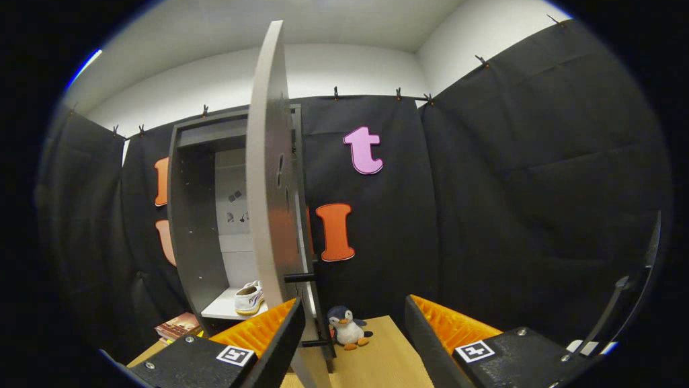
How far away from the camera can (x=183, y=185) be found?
51.2 centimetres

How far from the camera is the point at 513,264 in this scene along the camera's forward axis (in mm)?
662

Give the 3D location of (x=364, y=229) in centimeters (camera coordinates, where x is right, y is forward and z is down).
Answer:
(9.7, 105.1, 19.7)

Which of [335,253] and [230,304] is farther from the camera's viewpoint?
[335,253]

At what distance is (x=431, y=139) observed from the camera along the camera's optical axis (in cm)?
112.9

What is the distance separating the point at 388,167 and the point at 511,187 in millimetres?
606

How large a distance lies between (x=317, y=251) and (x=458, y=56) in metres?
1.957

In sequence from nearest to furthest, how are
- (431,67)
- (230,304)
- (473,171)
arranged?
(230,304), (473,171), (431,67)

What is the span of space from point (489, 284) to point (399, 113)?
3.710 feet

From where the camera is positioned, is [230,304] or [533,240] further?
[533,240]

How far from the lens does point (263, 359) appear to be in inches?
2.66

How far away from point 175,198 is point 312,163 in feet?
2.281

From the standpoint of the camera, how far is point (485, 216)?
2.751ft

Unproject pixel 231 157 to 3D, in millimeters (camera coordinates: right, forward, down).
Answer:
(-444, 778, -173)

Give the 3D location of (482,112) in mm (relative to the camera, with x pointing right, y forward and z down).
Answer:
(621, 798, -443)

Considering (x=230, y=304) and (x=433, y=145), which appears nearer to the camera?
(x=230, y=304)

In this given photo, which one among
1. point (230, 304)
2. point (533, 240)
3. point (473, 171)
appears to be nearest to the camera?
point (230, 304)

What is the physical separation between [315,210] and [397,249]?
0.464m

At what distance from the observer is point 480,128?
833 mm

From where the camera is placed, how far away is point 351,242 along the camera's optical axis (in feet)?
3.410

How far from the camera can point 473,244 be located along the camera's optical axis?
89.6 cm

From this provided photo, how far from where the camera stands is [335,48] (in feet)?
5.296

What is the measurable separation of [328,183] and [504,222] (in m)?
0.834
